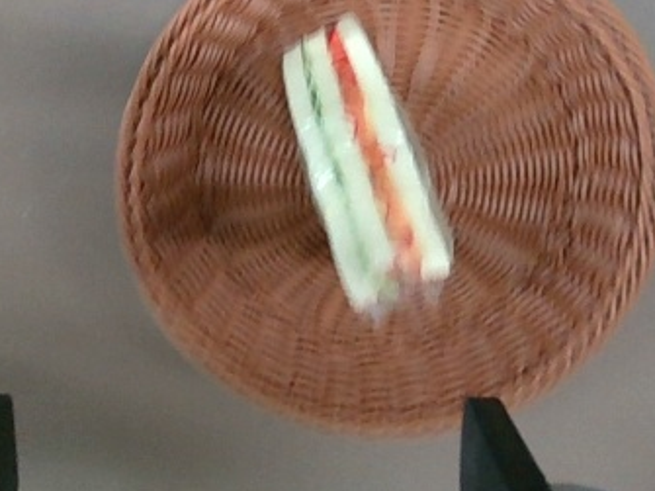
Operator: Along a one-metre shelf, which could you line up fewer of, end to end: the basket near column 548, row 272 or the sandwich?
Robot: The basket
Operator: Left or right: which direction should I push the basket near column 548, row 272 to widen its gap from the photo's centre line?
Robot: Right
